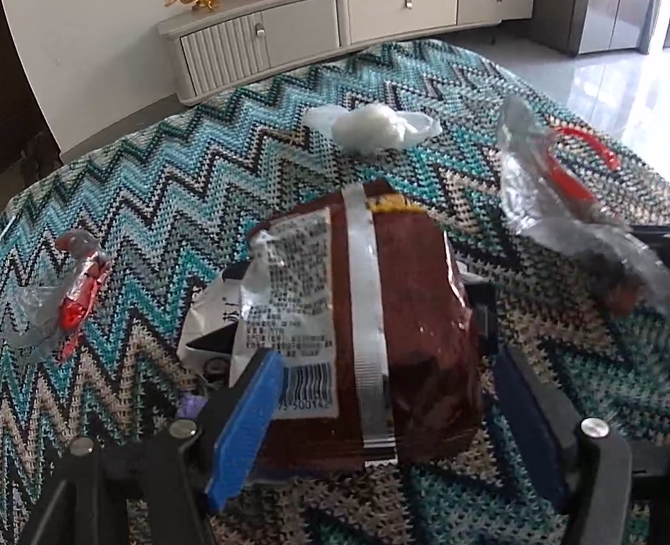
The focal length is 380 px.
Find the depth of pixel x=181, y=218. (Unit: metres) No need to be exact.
0.24
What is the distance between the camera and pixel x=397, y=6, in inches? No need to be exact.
49
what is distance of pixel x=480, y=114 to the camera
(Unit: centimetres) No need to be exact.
28
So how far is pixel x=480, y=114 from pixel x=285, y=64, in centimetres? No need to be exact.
120
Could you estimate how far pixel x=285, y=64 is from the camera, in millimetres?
1242
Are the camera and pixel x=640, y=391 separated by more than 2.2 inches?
Yes.
